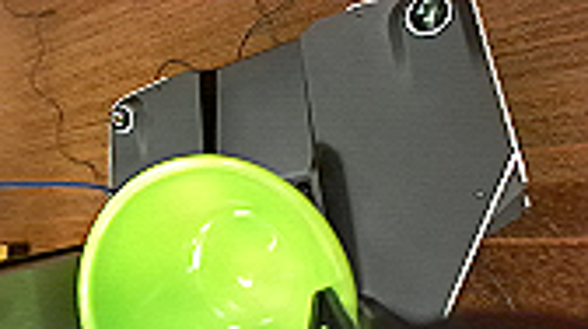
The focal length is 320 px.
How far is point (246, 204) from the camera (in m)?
0.147
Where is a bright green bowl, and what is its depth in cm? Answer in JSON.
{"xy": [211, 253], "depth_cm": 15.7}
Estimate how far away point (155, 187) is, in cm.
13.7
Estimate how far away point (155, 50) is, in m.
0.869
